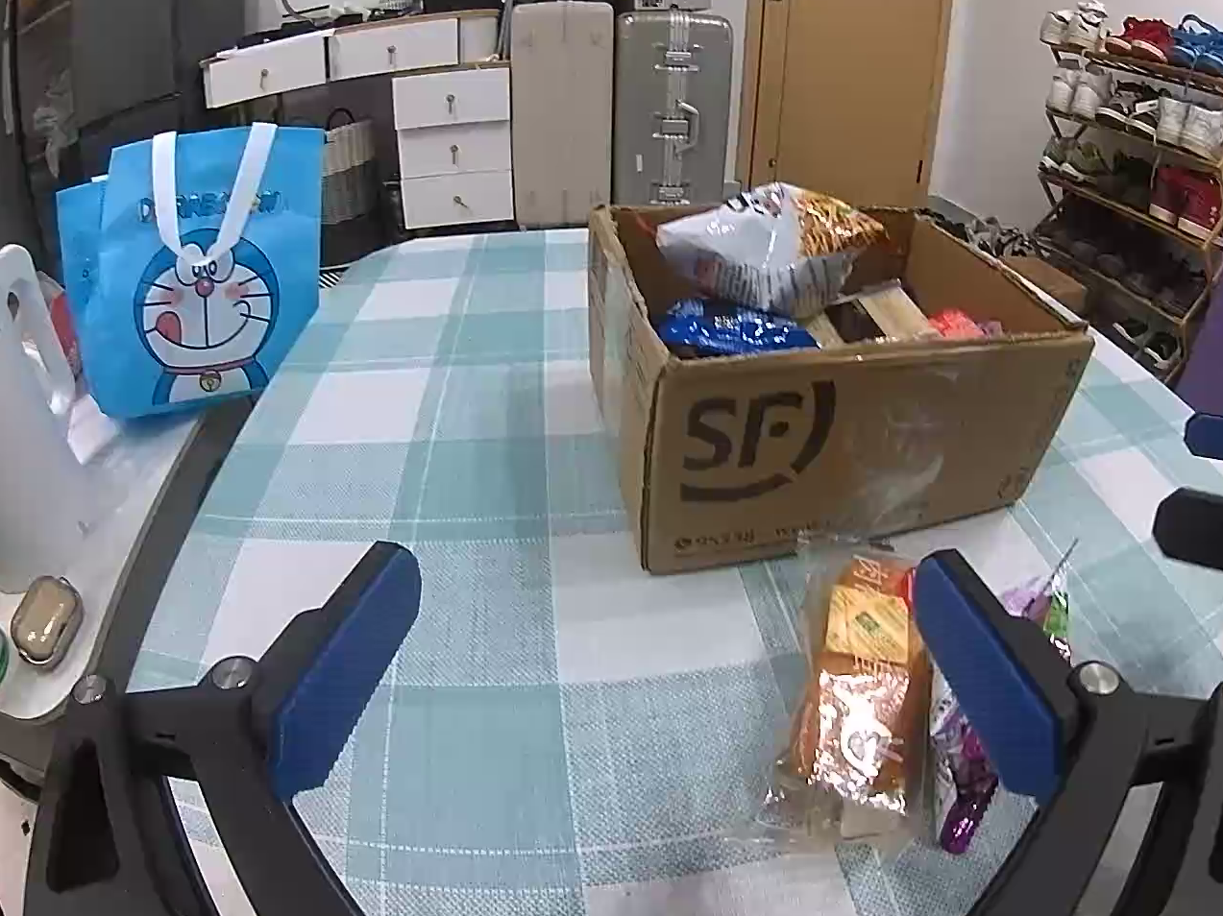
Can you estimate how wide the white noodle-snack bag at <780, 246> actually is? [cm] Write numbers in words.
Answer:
Nine centimetres.
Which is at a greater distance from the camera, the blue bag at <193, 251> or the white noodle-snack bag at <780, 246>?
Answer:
The blue bag.
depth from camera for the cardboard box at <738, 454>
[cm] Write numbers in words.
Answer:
Twenty-five centimetres.
